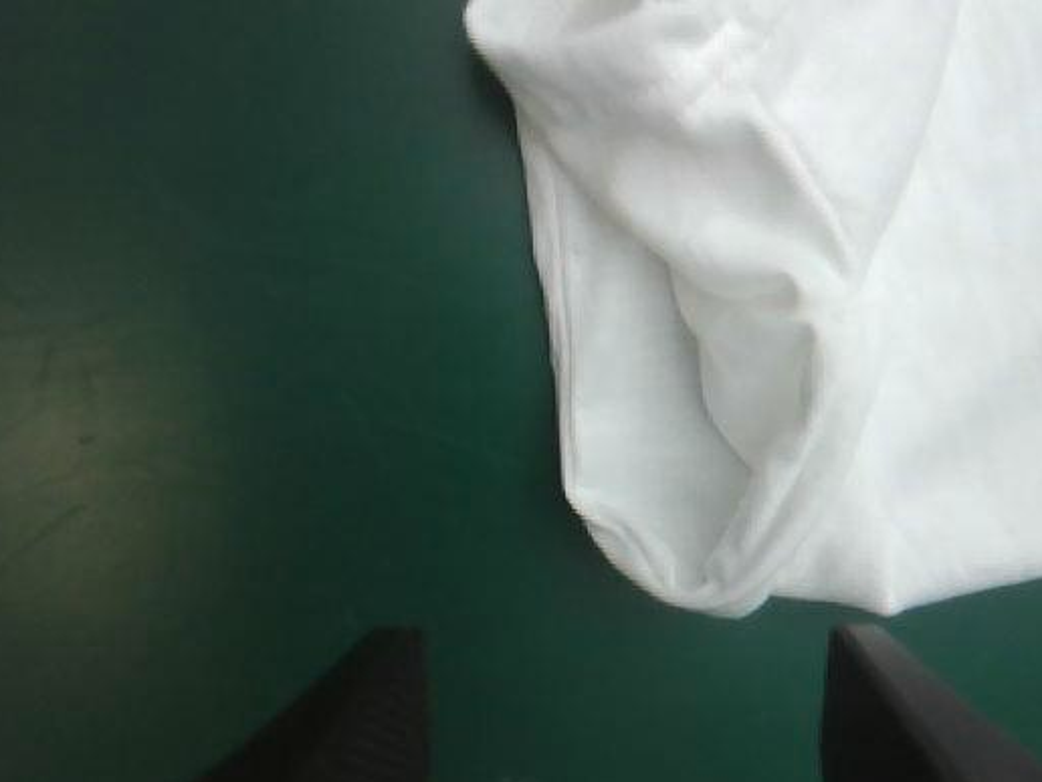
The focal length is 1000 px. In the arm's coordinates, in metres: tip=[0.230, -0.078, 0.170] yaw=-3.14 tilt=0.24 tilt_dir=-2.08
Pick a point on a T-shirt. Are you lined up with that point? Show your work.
T-shirt: at (996, 302)
Spot straight below the gripper: (579, 527)
Gap right in the image ≈ 0.091 m
Gap up in the image ≈ 0.043 m
Image right, in the arm's axes = (cos(yaw), sin(yaw)) = (cos(-3.14), sin(-3.14)) = (-1.000, -0.002)
Image up, in the arm's axes = (-sin(yaw), cos(yaw)) = (0.002, -1.000)
Move = gap right · image right + gap up · image up = 0.091 · (-1.000, -0.002) + 0.043 · (0.002, -1.000) = (-0.091, -0.043) m
Goal = tip + move = (0.230, -0.078) + (-0.091, -0.043) = (0.139, -0.121) m
Distance to move = √((-0.091)² + (-0.043)²) = 0.101 m
Lined up (within 0.02 m)? 0.101 ≥ 0.02, so no
